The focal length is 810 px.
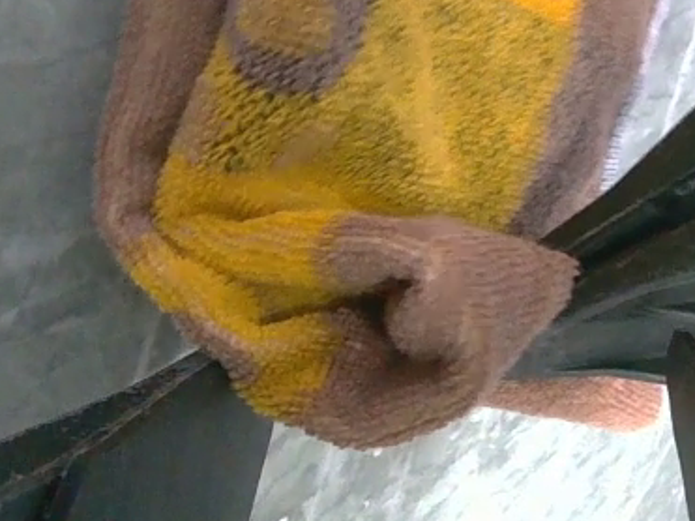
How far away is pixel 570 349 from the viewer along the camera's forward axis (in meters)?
0.160

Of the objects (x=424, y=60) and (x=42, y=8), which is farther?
(x=424, y=60)

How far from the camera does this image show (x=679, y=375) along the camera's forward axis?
0.426 feet

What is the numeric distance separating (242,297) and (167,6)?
46mm

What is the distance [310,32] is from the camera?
12.7 cm

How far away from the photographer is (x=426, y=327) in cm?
11.8

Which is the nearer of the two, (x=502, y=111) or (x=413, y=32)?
(x=413, y=32)

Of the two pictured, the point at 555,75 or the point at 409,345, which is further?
the point at 555,75

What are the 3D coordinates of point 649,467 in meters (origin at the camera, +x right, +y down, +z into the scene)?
(0.127, 0.088, 0.326)

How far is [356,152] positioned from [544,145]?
5.6 centimetres

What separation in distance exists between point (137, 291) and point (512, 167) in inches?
3.17

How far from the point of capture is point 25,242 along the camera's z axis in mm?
137

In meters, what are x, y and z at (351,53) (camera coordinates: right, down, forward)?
(0.001, -0.034, 0.133)

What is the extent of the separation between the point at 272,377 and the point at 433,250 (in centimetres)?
3.2

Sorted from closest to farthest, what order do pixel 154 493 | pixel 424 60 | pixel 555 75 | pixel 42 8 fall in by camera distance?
pixel 154 493 < pixel 42 8 < pixel 424 60 < pixel 555 75

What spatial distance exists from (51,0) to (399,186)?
0.064m

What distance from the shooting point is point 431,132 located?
155 millimetres

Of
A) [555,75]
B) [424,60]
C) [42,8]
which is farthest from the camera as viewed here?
[555,75]

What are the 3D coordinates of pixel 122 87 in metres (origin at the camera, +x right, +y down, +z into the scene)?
(-0.034, -0.027, 0.134)

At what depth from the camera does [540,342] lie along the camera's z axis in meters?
0.155

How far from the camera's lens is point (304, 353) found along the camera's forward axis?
12.7 cm

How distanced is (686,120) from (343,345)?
0.255ft

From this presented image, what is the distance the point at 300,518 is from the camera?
199mm
